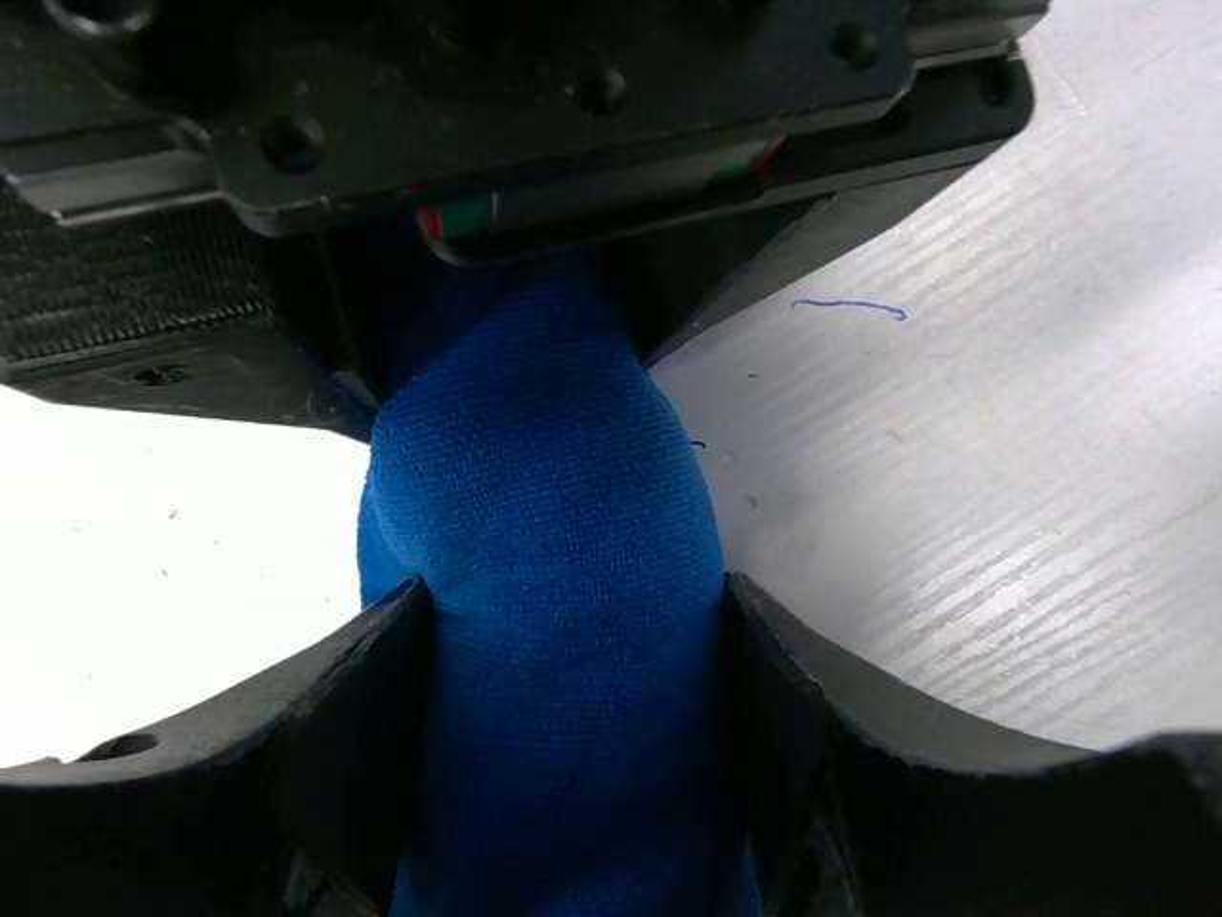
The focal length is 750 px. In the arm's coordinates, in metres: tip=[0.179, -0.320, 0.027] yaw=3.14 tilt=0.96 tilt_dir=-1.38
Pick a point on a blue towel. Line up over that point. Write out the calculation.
Blue towel: at (537, 486)
Going straight down, the gripper lands at: (582, 587)
Error right in the image ≈ 0.005 m, ignoring height (the point only appears left of the landing spot because of the viewpoint)
Error up in the image ≈ 0.017 m
Image right, in the arm's axes = (cos(yaw), sin(yaw)) = (cos(3.14), sin(3.14)) = (-1.000, 0.002)
Image up, in the arm's axes = (-sin(yaw), cos(yaw)) = (-0.002, -1.000)
Move = error right * image right + error up * image up = 0.005 * (-1.000, 0.002) + 0.017 * (-0.002, -1.000) = (-0.005, -0.017) m
Goal = tip + move = (0.179, -0.320) + (-0.005, -0.017) = (0.174, -0.337) m
Length of the move = sqrt((-0.005)^2 + (-0.017)^2) = 0.018 m
Lined up already (within 0.02 m)? 0.018 < 0.02, so yes
